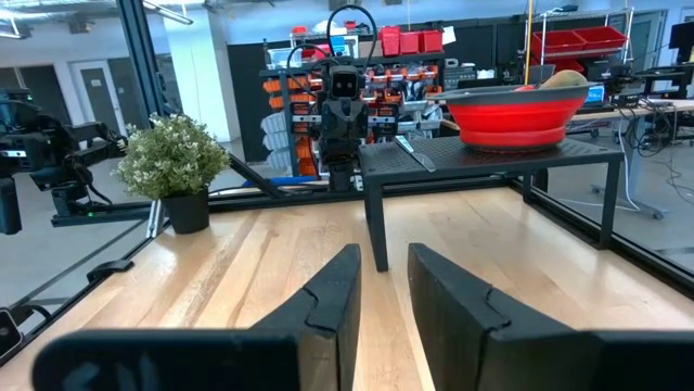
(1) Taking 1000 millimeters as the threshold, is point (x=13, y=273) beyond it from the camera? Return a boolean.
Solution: true
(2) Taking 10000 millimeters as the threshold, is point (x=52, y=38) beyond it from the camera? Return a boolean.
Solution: false
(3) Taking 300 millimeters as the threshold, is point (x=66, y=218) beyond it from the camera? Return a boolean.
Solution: true
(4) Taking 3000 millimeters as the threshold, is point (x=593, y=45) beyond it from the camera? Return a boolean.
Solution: true
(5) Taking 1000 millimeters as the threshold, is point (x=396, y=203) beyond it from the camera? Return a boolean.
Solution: false
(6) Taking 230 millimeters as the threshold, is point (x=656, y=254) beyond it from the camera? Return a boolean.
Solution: true
